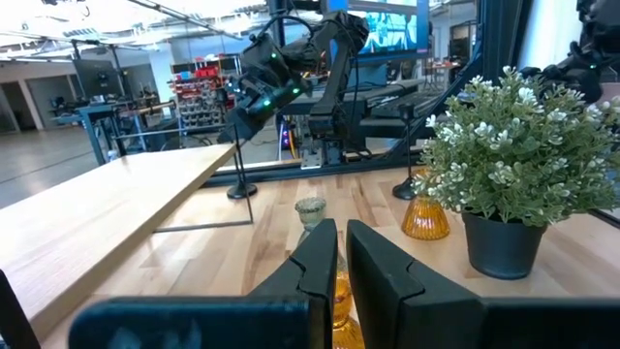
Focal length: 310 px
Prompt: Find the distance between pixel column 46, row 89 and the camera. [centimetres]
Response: around 349.5 centimetres

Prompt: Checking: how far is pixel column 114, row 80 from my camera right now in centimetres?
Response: around 349.1 centimetres

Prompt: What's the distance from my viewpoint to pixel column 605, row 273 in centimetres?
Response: around 35.9 centimetres

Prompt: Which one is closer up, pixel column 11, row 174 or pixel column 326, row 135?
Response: pixel column 326, row 135

